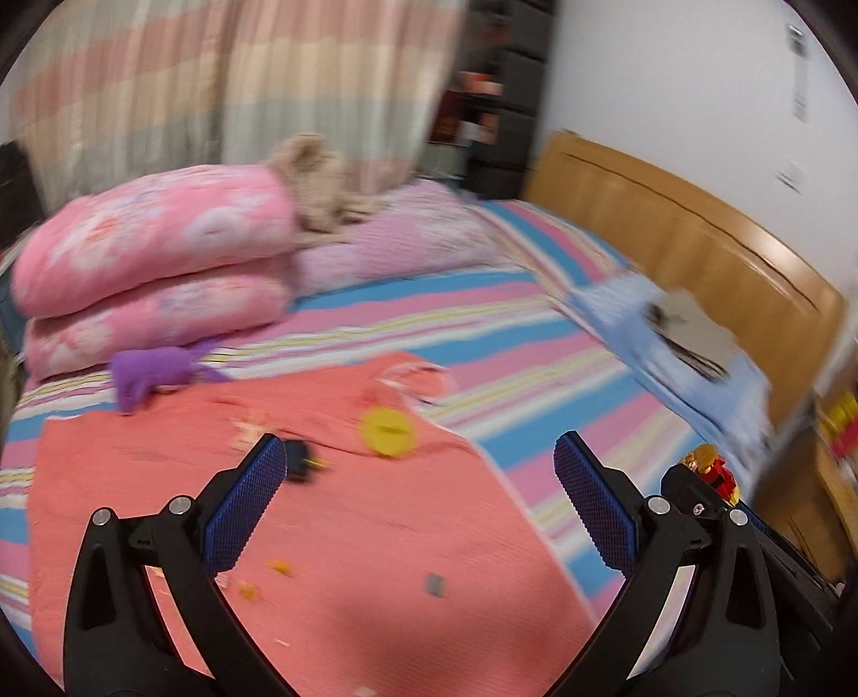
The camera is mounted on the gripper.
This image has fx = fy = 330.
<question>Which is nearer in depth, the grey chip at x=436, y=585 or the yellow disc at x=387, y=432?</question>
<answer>The grey chip is closer.</answer>
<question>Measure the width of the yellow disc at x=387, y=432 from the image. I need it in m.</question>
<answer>I'd estimate 0.088 metres.</answer>
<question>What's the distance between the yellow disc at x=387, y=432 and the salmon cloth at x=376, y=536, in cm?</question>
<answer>approx 15.1 centimetres</answer>
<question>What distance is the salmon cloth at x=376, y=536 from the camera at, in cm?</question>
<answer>It's about 35.8 centimetres away.</answer>
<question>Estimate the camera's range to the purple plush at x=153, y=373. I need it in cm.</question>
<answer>It's about 41.6 centimetres away.</answer>
